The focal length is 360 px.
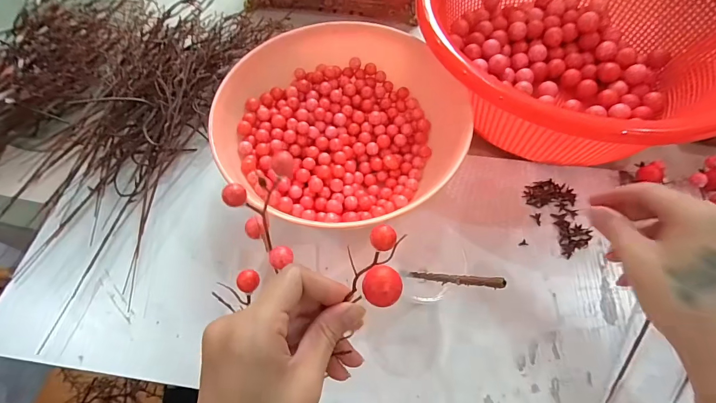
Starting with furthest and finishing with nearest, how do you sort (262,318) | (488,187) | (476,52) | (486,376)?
(476,52) → (488,187) → (486,376) → (262,318)

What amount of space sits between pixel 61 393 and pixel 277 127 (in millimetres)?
544

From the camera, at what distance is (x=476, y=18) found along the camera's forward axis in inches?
18.38

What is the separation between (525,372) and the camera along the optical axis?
312mm

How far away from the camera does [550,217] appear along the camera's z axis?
0.376 meters

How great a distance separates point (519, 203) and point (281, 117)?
27.3 cm

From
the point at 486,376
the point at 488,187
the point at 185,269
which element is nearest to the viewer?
the point at 486,376

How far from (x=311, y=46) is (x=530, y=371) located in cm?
39.8

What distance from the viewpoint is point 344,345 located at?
22.0 centimetres

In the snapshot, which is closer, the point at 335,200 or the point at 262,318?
the point at 262,318

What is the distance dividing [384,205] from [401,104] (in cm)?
13.5

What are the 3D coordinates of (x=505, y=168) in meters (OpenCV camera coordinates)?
(0.167, -0.037, 0.407)

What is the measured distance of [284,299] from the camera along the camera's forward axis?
0.593 feet

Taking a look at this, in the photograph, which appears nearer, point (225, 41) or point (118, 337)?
point (118, 337)

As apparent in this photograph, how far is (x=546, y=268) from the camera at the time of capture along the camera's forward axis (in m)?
0.353

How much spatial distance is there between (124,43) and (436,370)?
0.569 m

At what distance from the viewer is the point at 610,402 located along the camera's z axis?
11.73 inches

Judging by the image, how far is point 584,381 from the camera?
30.7 centimetres

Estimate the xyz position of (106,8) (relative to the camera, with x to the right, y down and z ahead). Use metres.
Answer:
(-0.365, -0.281, 0.521)

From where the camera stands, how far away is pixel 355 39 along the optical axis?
0.410 meters

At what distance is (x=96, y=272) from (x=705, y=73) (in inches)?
26.33

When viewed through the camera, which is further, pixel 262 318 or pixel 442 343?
pixel 442 343

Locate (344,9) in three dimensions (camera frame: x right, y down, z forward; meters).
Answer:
(-0.021, -0.300, 0.560)
